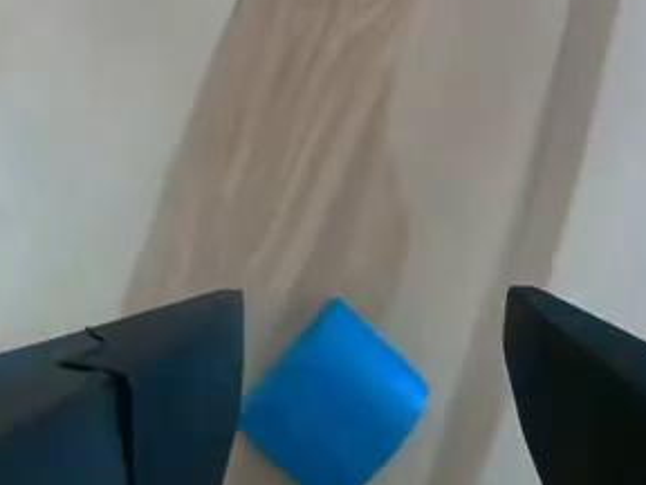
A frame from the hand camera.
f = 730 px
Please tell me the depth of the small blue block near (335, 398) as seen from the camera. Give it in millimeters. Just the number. 161
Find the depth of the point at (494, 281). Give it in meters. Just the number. 0.193
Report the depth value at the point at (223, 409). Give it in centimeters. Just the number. 9.2
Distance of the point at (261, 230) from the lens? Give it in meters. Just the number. 0.180
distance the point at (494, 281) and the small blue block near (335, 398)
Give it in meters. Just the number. 0.058
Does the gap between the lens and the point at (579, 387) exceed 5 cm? yes
